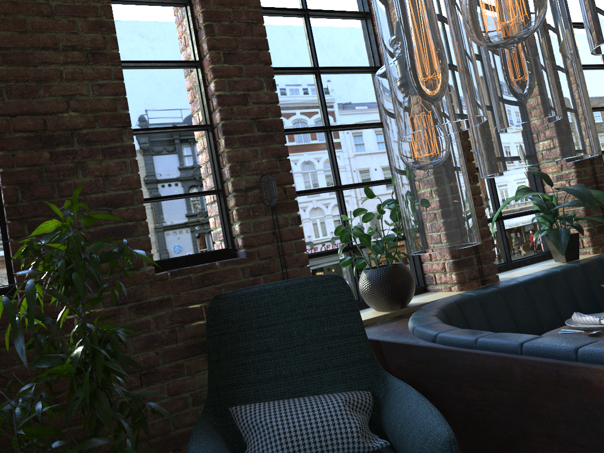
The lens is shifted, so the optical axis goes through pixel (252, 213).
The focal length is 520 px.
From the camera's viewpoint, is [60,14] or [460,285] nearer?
[60,14]

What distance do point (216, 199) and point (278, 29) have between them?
1.10 metres

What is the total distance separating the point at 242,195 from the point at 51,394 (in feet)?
3.61

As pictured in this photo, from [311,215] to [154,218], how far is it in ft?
2.98

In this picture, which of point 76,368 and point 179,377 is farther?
point 179,377

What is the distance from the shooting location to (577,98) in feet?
1.13

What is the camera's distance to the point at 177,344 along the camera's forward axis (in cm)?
212

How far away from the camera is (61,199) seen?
2001mm

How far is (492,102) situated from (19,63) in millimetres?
2021

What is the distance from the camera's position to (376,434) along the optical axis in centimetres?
198

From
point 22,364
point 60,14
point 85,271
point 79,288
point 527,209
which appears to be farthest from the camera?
point 527,209

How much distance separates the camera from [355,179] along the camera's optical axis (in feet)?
9.74

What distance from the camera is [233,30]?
2427mm

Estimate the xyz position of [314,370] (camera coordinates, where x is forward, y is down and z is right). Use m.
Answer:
(1.98, 0.60, 0.24)

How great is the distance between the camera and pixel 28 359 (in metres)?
1.87

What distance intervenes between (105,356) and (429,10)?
1.32 m

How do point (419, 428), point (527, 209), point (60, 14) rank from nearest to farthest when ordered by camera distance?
point (419, 428), point (60, 14), point (527, 209)

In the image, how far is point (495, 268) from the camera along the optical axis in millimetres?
2941

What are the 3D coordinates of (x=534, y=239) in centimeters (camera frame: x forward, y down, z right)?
(320, 16, 174)

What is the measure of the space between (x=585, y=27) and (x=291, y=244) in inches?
75.0

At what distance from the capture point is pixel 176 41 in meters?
2.46

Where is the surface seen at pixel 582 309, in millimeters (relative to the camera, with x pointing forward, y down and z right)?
(2870, 535, 1822)
